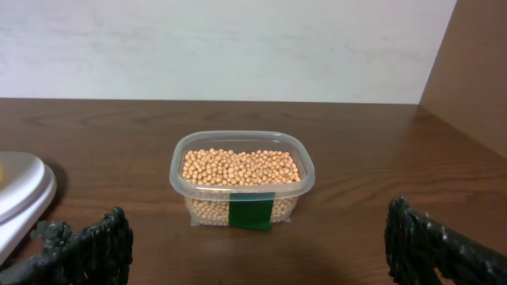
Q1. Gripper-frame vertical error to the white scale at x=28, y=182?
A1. 0.091 metres down

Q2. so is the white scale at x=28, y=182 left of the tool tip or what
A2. yes

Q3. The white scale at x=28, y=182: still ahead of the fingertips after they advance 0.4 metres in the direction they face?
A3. no

